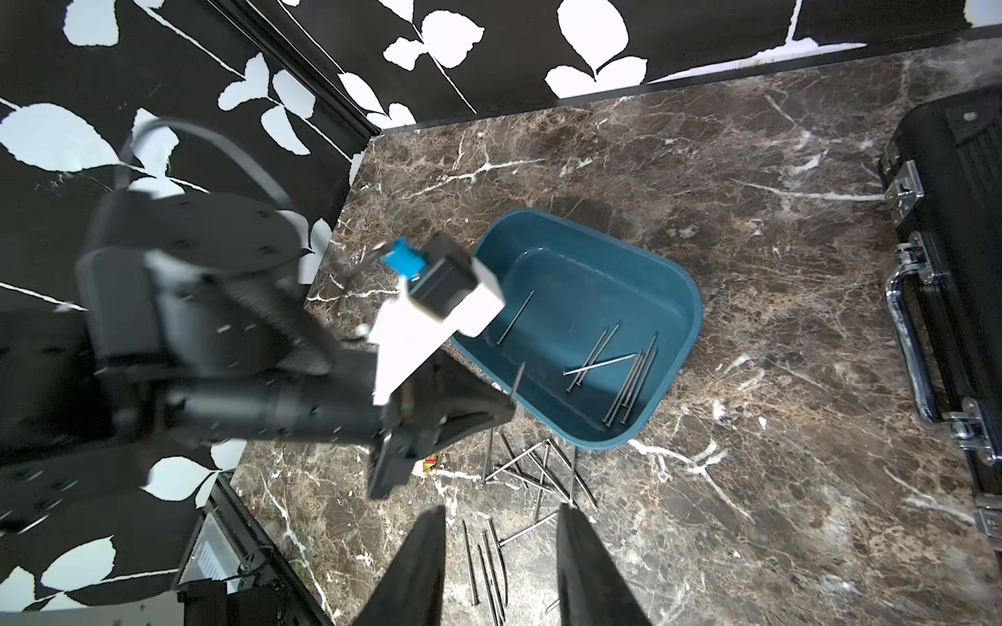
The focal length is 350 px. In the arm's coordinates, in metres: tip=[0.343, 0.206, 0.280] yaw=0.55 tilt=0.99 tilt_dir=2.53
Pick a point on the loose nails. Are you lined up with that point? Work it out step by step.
Loose nails: pixel (536, 456)
Spot straight below the gripper: (659, 497)
Offset right in the image ≈ -0.115 m
Offset up in the image ≈ 0.034 m
Image right, in the arm's axes = (cos(yaw), sin(yaw)) = (cos(0.55), sin(0.55)) = (0.853, 0.523)
Image up, in the arm's axes = (-sin(yaw), cos(yaw)) = (-0.523, 0.853)
Move = offset right × image right + offset up × image up = -0.115 × (0.853, 0.523) + 0.034 × (-0.523, 0.853) = (-0.116, -0.031) m
Target = tip + move = (0.343, 0.206) + (-0.116, -0.031) = (0.227, 0.175) m
Length of the move = √((-0.116)² + (-0.031)²) = 0.120 m
Lined up (within 0.02 m)? 0.120 ≥ 0.02, so no
